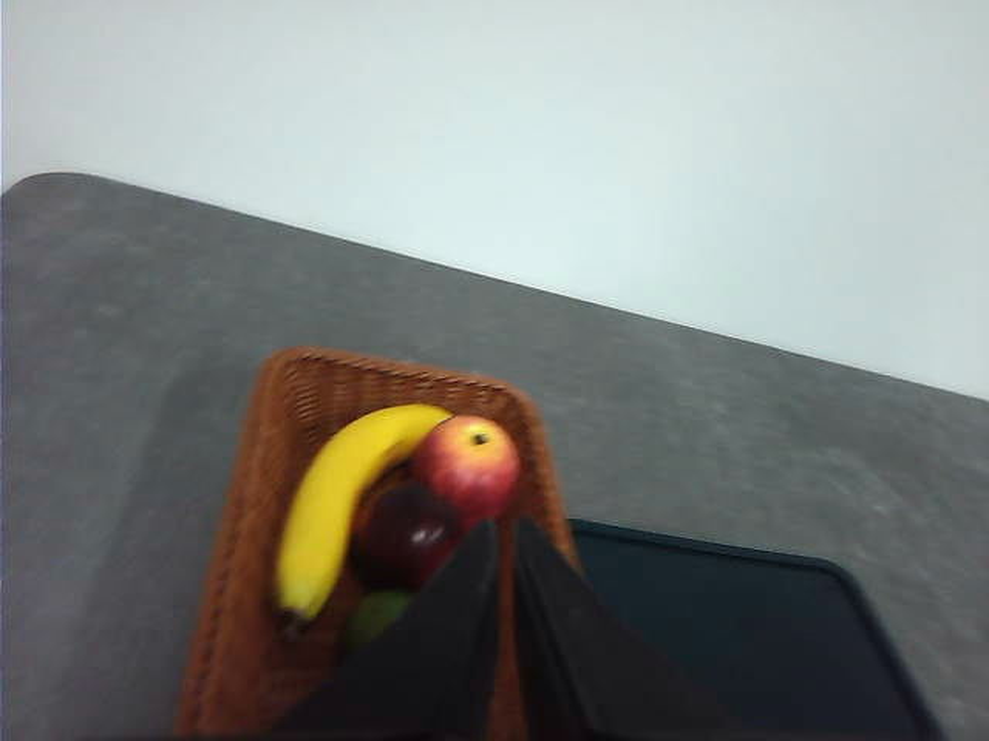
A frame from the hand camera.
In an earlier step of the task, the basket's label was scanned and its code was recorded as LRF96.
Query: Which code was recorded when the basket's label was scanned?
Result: The recorded code was LRF96.
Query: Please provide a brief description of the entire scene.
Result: A brown woven basket holding a yellow banana, a red and yellow apple, a dark red round item and a partly hidden green item stands on a grey surface. A dark tray lies to the right of the basket, and a pale, plain background is visible beyond the surface. Part of a dark gripper appears at the lower edge of the view.
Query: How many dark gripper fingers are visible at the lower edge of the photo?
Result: Two fingers.
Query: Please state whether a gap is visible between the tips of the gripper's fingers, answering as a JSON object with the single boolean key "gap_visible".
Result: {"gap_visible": true}
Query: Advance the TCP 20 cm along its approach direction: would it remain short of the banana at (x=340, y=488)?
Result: yes
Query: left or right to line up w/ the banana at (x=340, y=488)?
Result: left
